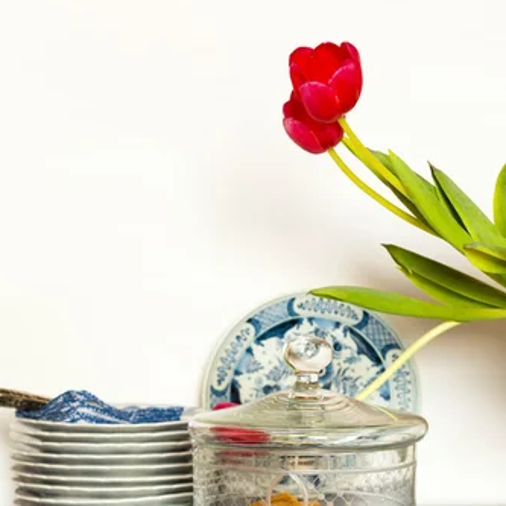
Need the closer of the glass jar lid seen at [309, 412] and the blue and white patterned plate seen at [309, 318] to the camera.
the glass jar lid
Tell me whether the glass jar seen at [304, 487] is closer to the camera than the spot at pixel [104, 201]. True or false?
true
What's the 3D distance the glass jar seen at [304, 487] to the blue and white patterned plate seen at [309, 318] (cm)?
29.1 centimeters
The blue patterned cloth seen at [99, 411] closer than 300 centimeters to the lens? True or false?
true
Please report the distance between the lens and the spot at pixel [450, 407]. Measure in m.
1.597 meters
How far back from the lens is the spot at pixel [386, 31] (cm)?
158.2 centimeters
